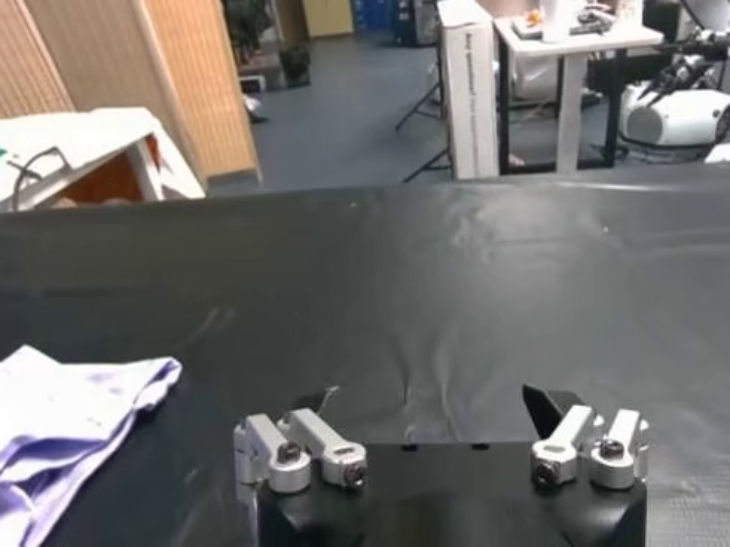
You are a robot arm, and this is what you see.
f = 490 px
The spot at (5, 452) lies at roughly 316 millimeters from the camera.
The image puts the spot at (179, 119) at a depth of 2271 millimeters.
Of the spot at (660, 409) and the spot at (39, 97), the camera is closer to the spot at (660, 409).
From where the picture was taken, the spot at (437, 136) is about 3219 millimeters away.
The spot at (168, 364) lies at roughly 392 millimeters from the camera.
